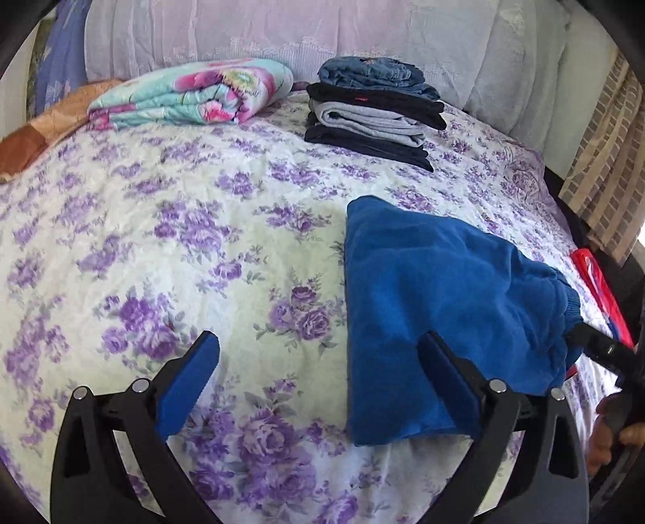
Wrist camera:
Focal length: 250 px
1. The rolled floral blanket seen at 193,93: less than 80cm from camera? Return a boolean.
true
